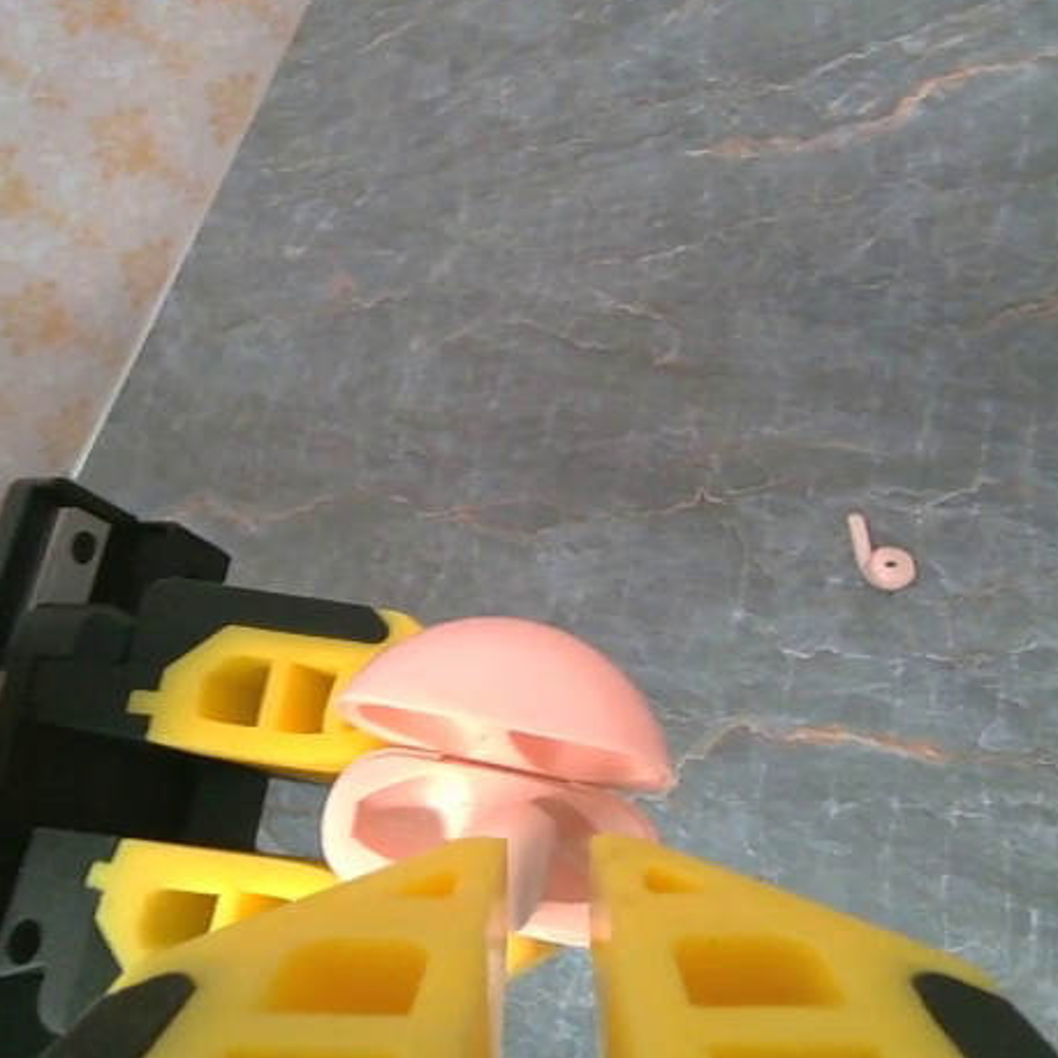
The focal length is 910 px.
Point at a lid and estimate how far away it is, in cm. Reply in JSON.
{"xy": [515, 693], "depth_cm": 11.8}
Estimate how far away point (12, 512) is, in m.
0.16
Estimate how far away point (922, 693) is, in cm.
31.3
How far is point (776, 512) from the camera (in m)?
0.36
